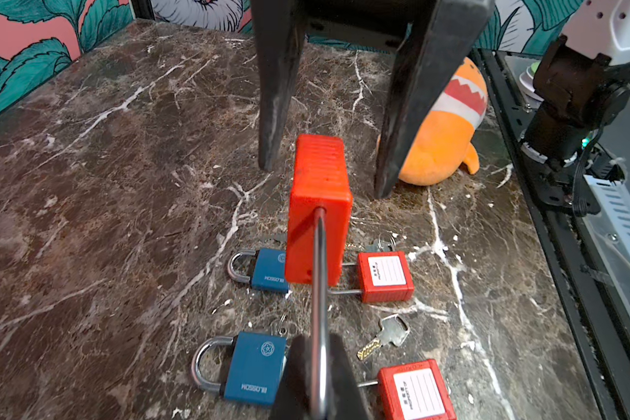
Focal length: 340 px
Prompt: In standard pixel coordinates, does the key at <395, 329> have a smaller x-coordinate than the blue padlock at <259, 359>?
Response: No

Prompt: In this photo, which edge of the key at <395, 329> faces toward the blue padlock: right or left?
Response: Left

